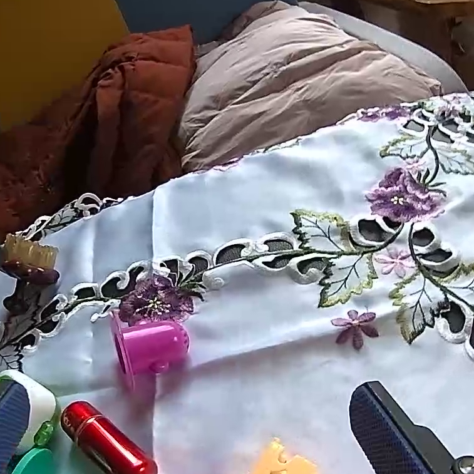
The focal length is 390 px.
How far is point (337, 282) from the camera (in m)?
0.243
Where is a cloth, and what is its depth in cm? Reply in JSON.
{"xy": [103, 138], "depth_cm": 53.9}
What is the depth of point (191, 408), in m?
0.222
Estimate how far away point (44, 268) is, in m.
0.323
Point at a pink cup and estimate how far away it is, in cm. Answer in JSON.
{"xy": [151, 347], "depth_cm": 23.0}
